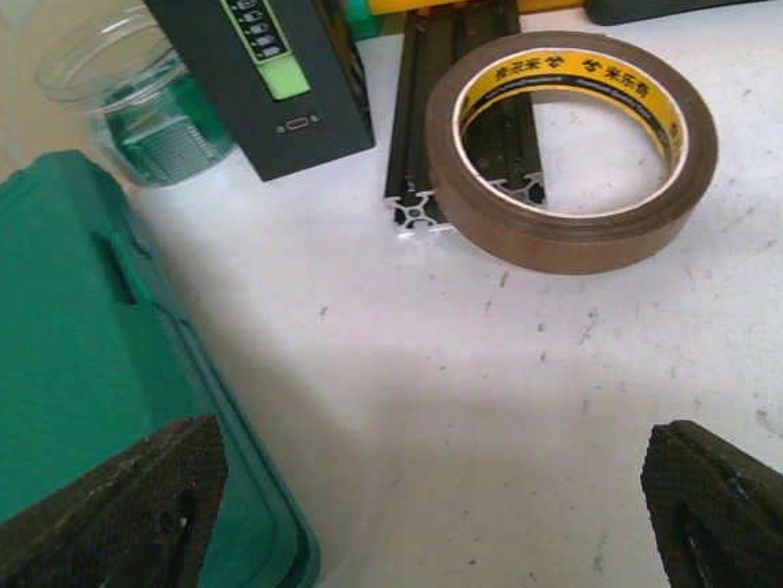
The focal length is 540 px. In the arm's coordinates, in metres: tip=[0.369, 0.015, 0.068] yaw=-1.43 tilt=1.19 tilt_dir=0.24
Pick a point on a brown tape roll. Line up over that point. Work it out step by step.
Brown tape roll: at (571, 154)
Going straight down, the gripper lands at: (497, 543)
Offset right in the image ~ 0.042 m
Offset up in the image ~ 0.139 m
Image right, in the arm's axes = (cos(yaw), sin(yaw)) = (cos(-1.43), sin(-1.43)) = (0.140, -0.990)
Image up, in the arm's axes = (-sin(yaw), cos(yaw)) = (0.990, 0.140)
Move = offset right * image right + offset up * image up = 0.042 * (0.140, -0.990) + 0.139 * (0.990, 0.140) = (0.143, -0.022) m
Target = tip + move = (0.369, 0.015) + (0.143, -0.022) = (0.512, -0.007) m
Length of the move = sqrt(0.143**2 + (-0.022)**2) = 0.145 m
Lined up before moving (within 0.02 m)? 0.145 >= 0.02, so no
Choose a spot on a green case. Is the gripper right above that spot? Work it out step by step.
Green case: at (69, 368)
Going straight down, the gripper lands at: (497, 543)
Offset right in the image ~ -0.113 m
Offset up in the image ~ 0.041 m
Image right, in the arm's axes = (cos(yaw), sin(yaw)) = (cos(-1.43), sin(-1.43)) = (0.140, -0.990)
Image up, in the arm's axes = (-sin(yaw), cos(yaw)) = (0.990, 0.140)
Move = offset right * image right + offset up * image up = -0.113 * (0.140, -0.990) + 0.041 * (0.990, 0.140) = (0.025, 0.118) m
Target = tip + move = (0.369, 0.015) + (0.025, 0.118) = (0.394, 0.133) m
Length of the move = sqrt(0.025**2 + 0.118**2) = 0.121 m
Lined up (within 0.02 m)? 0.121 >= 0.02, so no
